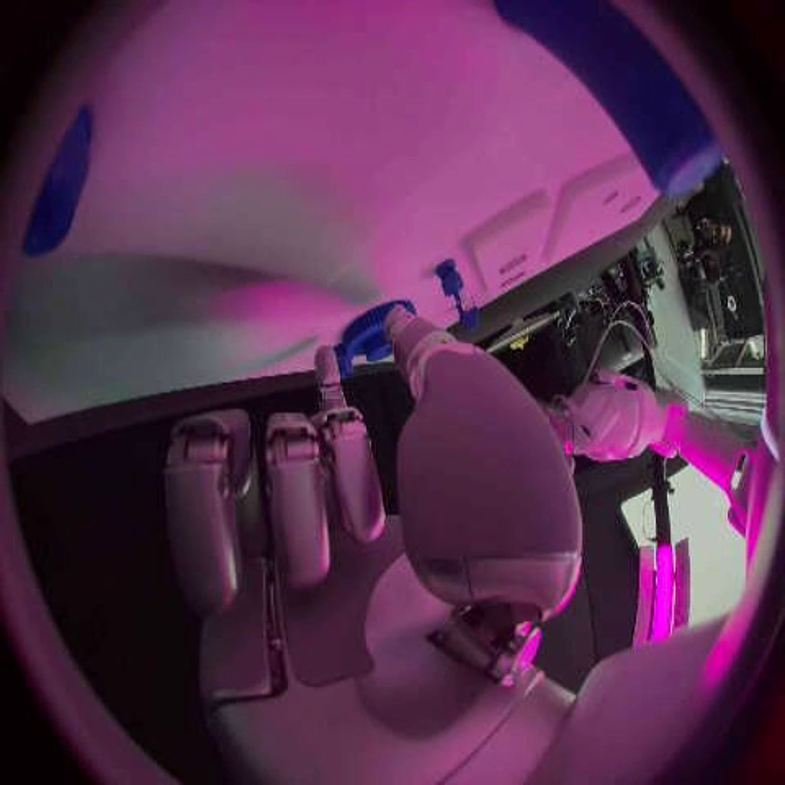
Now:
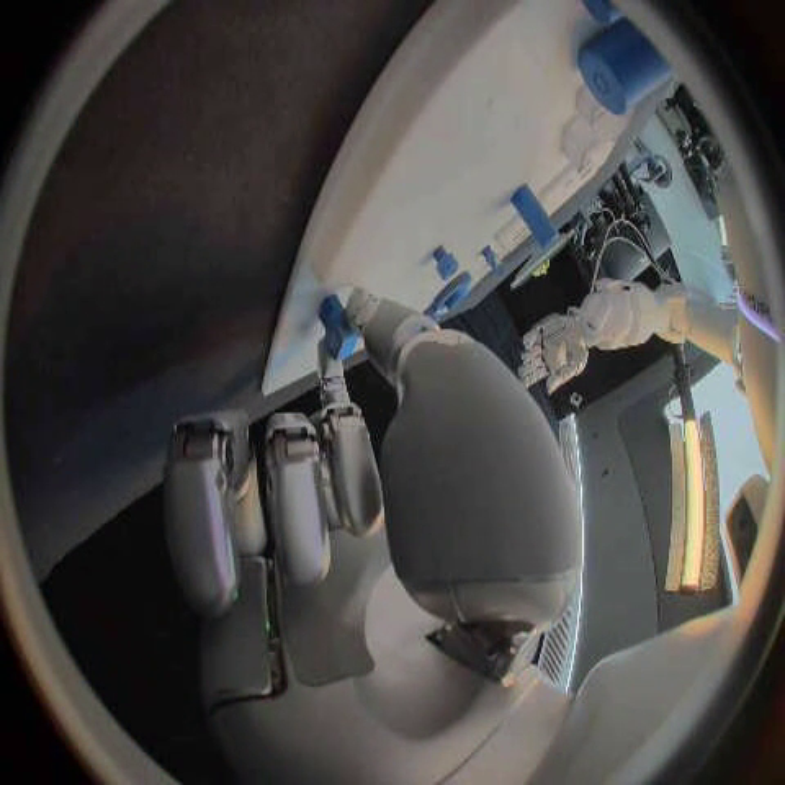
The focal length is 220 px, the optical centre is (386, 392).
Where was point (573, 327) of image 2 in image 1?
[559, 424]
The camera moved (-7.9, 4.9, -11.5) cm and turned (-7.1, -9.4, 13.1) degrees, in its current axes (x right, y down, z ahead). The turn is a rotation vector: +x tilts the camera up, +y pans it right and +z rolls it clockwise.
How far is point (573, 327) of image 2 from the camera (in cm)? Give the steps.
Match in image 1: (559, 424)
Lens distortion: too large to triangulate
Depth ≈ 30.0 cm
